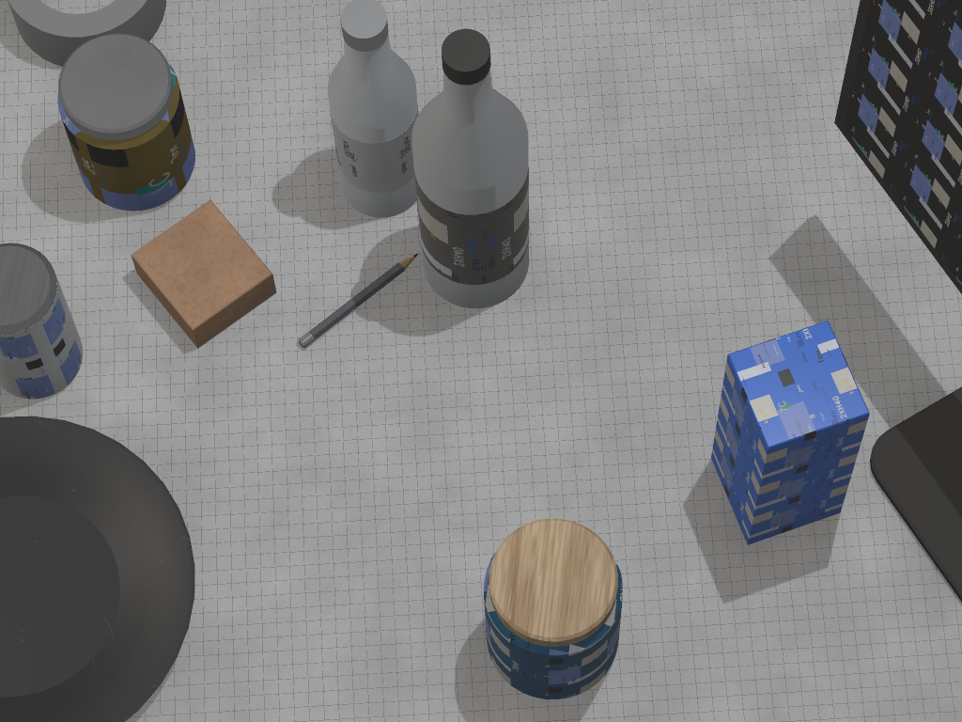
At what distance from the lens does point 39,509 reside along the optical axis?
74.52 inches

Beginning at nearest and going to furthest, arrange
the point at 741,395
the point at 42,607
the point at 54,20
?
the point at 741,395
the point at 42,607
the point at 54,20

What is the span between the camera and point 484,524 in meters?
1.887

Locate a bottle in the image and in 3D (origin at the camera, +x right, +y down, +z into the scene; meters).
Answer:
[472,181], at (-0.006, -0.115, 1.774)

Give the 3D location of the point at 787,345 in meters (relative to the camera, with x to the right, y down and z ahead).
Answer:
(0.193, -0.010, 1.736)

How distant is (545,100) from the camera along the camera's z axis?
79.30 inches

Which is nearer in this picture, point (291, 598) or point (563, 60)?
point (291, 598)

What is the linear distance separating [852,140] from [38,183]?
1.930 ft

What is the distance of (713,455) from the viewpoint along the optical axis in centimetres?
189.0

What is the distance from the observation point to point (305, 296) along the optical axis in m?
1.956

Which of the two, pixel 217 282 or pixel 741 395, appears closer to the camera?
pixel 741 395

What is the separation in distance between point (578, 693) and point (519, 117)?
382mm

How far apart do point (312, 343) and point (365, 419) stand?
0.070 meters

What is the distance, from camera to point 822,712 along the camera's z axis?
6.005 ft

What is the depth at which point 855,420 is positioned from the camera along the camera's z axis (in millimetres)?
1720

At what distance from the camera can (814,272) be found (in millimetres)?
1956

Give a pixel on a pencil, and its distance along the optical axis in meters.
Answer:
(355,302), 1.946 meters

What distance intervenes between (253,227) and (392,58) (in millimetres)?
213

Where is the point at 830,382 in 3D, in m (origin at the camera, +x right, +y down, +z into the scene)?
(0.218, 0.013, 1.726)
